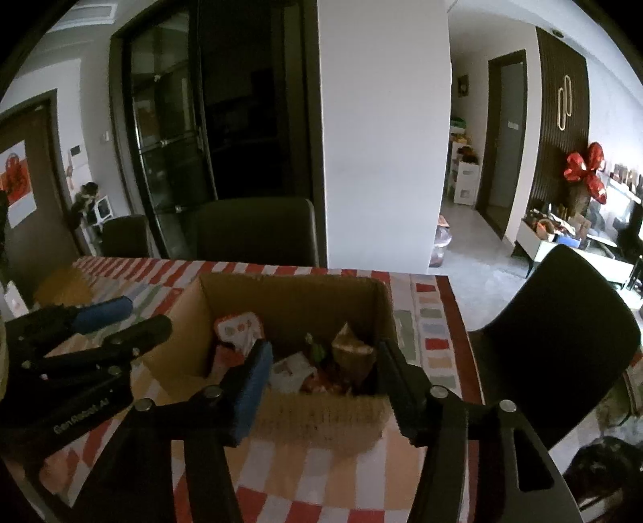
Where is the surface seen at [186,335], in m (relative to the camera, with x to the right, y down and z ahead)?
(-0.166, 0.069, 0.258)

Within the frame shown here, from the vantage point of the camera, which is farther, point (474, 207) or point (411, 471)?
point (474, 207)

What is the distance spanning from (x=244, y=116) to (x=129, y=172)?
1.053 m

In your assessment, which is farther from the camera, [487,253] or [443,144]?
[487,253]

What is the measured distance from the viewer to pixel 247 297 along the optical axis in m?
0.303

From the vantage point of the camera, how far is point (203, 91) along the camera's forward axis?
41.25 inches

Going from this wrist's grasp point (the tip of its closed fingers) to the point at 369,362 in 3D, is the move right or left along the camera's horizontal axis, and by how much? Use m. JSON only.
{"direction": "right", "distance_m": 0.050}

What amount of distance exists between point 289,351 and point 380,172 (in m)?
1.029

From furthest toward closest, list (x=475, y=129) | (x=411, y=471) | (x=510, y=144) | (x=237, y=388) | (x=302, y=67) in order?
1. (x=475, y=129)
2. (x=510, y=144)
3. (x=302, y=67)
4. (x=411, y=471)
5. (x=237, y=388)

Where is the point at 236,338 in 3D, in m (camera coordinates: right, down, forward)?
(-0.118, 0.081, 0.309)

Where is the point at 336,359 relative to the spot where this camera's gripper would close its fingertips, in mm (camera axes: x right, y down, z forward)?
(13, 65, 165)

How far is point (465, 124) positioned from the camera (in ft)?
8.959

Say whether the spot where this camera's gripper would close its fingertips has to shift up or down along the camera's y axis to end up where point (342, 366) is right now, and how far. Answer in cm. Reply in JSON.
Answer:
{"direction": "down", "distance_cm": 7.3}

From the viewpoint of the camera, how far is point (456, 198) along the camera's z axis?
9.525 feet

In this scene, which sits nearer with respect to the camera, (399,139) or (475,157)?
(399,139)

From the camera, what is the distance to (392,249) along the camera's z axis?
135.7 cm

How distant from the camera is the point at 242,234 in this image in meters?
0.656

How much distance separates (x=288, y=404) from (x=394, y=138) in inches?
45.86

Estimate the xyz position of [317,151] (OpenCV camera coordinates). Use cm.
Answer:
(-3.7, -60.7, 108.7)

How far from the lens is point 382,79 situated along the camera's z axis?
2.707 ft

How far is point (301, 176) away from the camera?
1.320m

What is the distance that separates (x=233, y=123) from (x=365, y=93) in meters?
0.796

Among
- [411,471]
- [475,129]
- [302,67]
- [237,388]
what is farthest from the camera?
[475,129]

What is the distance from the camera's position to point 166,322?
0.440 feet

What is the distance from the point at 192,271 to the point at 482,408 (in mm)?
631

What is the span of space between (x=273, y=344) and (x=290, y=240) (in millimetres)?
357

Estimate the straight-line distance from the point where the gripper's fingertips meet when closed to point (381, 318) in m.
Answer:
0.144
